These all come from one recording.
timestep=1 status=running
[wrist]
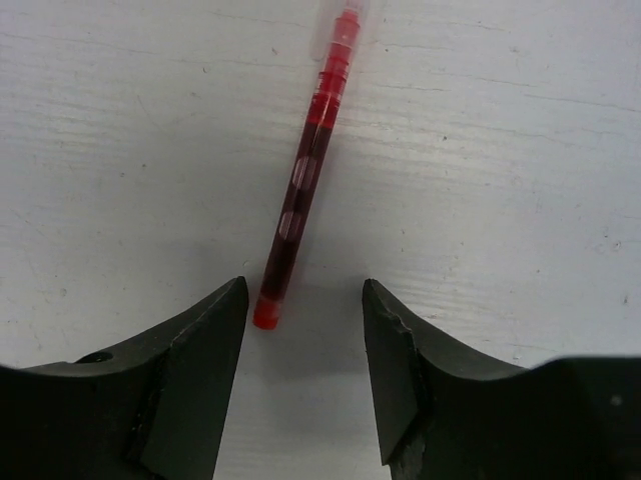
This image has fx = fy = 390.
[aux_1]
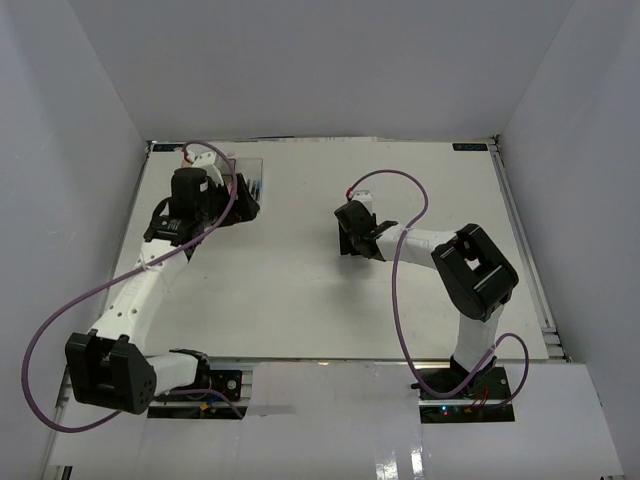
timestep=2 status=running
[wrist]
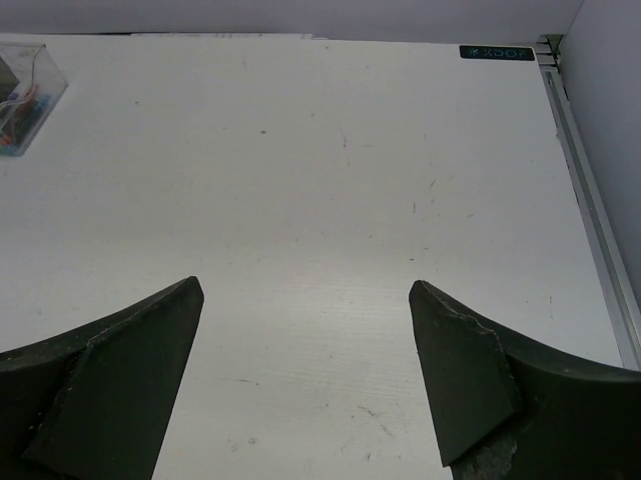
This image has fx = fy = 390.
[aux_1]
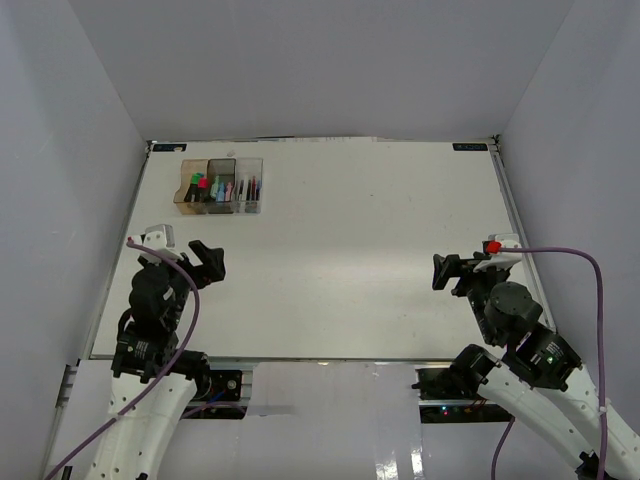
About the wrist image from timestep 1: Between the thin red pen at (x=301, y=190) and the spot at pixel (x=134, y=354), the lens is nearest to the spot at pixel (x=134, y=354).
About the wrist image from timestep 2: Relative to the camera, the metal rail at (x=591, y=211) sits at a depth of 18 inches.
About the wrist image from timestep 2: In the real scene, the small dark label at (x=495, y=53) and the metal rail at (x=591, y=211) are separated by 12 inches, point to point.
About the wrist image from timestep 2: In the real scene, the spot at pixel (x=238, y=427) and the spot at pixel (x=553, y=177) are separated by 18 inches, point to point.
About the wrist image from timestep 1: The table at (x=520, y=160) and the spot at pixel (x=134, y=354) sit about 5 inches from each other.
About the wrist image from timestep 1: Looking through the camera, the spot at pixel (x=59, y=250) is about 6 inches away.
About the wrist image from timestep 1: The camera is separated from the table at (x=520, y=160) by 6 inches.
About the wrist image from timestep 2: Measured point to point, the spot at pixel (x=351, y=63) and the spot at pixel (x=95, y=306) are 19 inches apart.
